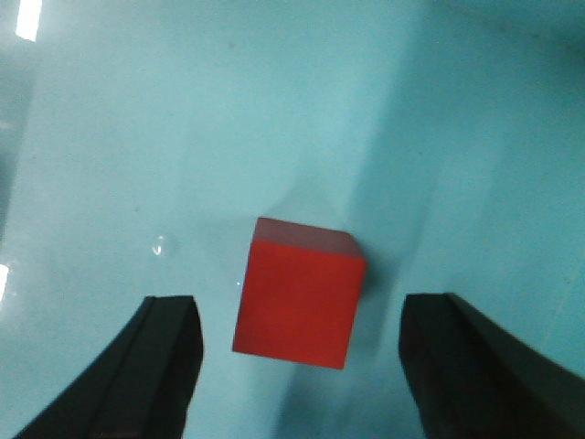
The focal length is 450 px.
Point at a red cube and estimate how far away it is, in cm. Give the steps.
Pixel: (305, 272)
Edges: (244, 283), (356, 303)
Size in the image = sqrt((356 - 244)**2 + (303 - 283)**2) = 114 px
True size ~ 3.2 cm
Depth = focal length * true size / size in the image = 450 * 3.2 / 114 = 12.6 cm
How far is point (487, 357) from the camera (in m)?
0.089
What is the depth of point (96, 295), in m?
0.172
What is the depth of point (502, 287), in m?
0.174
